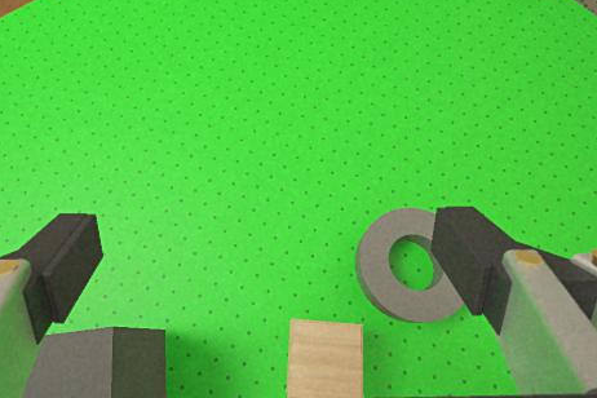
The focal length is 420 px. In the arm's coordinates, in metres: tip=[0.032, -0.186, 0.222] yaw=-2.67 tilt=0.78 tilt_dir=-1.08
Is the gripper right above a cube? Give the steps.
Cube: pixel (324, 359)
Going straight down, the gripper lands at: (273, 291)
Error right in the picture ≈ 0.026 m
Error up in the picture ≈ -0.036 m
Picture right, in the arm's axes = (cos(yaw), sin(yaw)) = (cos(-2.67), sin(-2.67)) = (-0.891, -0.454)
Picture up, in the arm's axes = (-sin(yaw), cos(yaw)) = (0.454, -0.891)
Move = error right × picture right + error up × picture up = 0.026 × (-0.891, -0.454) + (-0.036) × (0.454, -0.891) = (-0.040, 0.020) m
New position = tip + move = (0.032, -0.186) + (-0.040, 0.020) = (-0.008, -0.166) m
Distance to move = √((-0.040)² + 0.020²) = 0.045 m
Lined up (within 0.02 m)? 0.045 ≥ 0.02, so no
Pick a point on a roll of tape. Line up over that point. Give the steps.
Roll of tape: pixel (383, 281)
Going straight down, the gripper lands at: (273, 291)
Error right in the picture ≈ 0.063 m
Error up in the picture ≈ 0.003 m
Picture right, in the arm's axes = (cos(yaw), sin(yaw)) = (cos(-2.67), sin(-2.67)) = (-0.891, -0.454)
Picture up, in the arm's axes = (-sin(yaw), cos(yaw)) = (0.454, -0.891)
Move = error right × picture right + error up × picture up = 0.063 × (-0.891, -0.454) + 0.003 × (0.454, -0.891) = (-0.055, -0.031) m
New position = tip + move = (0.032, -0.186) + (-0.055, -0.031) = (-0.023, -0.217) m
Distance to move = √((-0.055)² + (-0.031)²) = 0.063 m
Already lined up (within 0.02 m)? 0.063 ≥ 0.02, so no
